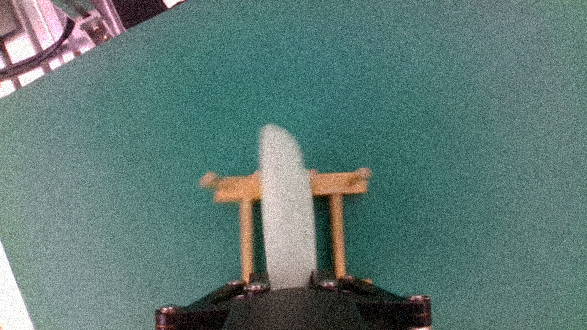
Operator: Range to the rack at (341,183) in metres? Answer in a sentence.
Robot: The distance from the camera to the rack at (341,183) is 0.434 m.
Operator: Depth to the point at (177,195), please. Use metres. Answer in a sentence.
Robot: The range from the camera to the point at (177,195) is 0.463 m.
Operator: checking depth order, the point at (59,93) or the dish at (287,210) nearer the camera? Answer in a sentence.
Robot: Of the point at (59,93) and the dish at (287,210), nearest the camera position is the dish at (287,210).
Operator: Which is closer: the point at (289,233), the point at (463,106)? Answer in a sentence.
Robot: Between the point at (289,233) and the point at (463,106), the one that comes first in depth is the point at (289,233).
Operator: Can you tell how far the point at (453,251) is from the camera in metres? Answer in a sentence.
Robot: The range from the camera to the point at (453,251) is 0.436 m.
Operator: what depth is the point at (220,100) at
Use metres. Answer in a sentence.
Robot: The camera sees the point at (220,100) at a depth of 0.474 m.
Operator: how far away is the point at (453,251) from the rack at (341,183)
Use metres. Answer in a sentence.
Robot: The rack at (341,183) and the point at (453,251) are 0.137 m apart.
